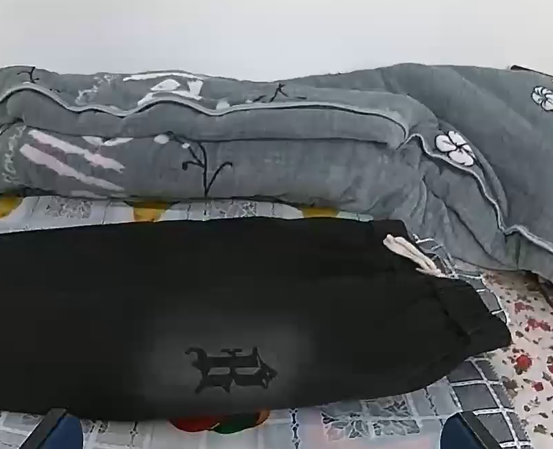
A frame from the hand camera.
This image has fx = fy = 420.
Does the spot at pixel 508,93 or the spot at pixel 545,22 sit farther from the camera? The spot at pixel 545,22
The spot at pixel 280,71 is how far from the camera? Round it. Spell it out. Eighty-four centimetres
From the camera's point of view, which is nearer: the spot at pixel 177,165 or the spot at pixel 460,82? The spot at pixel 177,165
